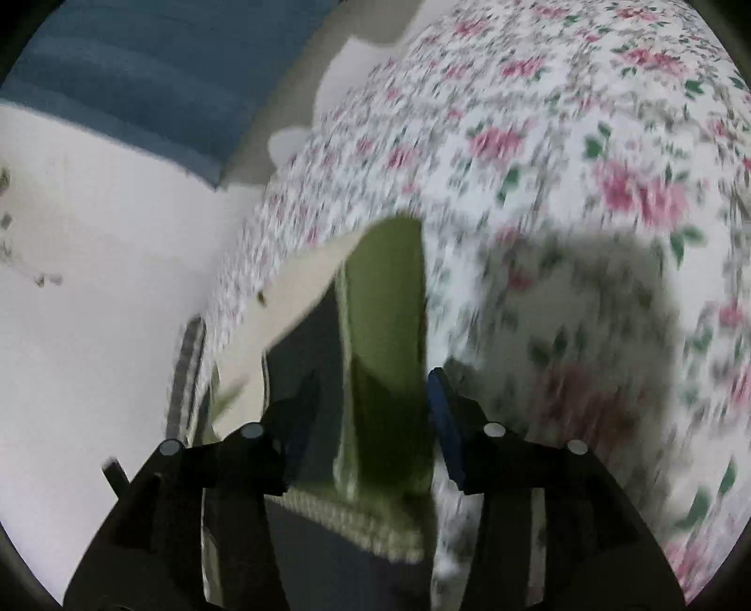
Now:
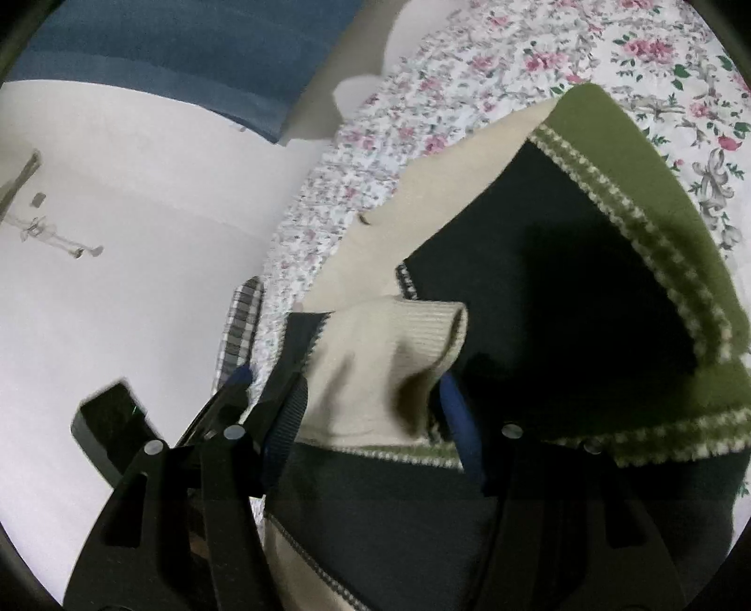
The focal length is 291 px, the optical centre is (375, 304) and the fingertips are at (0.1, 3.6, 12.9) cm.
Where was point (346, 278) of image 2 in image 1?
[244, 348]
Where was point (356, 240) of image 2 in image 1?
[254, 317]
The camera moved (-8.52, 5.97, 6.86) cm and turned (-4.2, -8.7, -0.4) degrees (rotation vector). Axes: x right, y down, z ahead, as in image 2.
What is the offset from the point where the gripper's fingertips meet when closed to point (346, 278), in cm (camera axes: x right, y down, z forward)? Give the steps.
Match in image 1: (244, 348)
Lens distortion: too large to triangulate
Estimated depth ≈ 32.3 cm
Right of the camera = (x - centre x) * depth / focal length = (346 - 375) * 32.3 / 291 = -3.2 cm
Down from the camera = (y - centre y) * depth / focal length = (278 - 304) * 32.3 / 291 = -2.9 cm
From the fingertips = (right, down, depth) - fingertips = (-3.2, -2.9, 32.3) - (0.1, 3.6, 12.9) = (-3.3, -6.5, 19.4) cm
Is that point where the fingertips would close? no
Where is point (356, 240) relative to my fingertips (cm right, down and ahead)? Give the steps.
Match in image 1: (254, 317)
Lens distortion: too large to triangulate
Estimated depth ≈ 32.3 cm
Right of the camera ≈ -2.2 cm
Down from the camera ≈ -7.3 cm
From the fingertips = (right, down, depth) - fingertips = (-2.2, -7.3, 32.3) - (0.1, 3.6, 12.9) = (-2.3, -10.9, 19.4) cm
Is that point where the fingertips would close? no
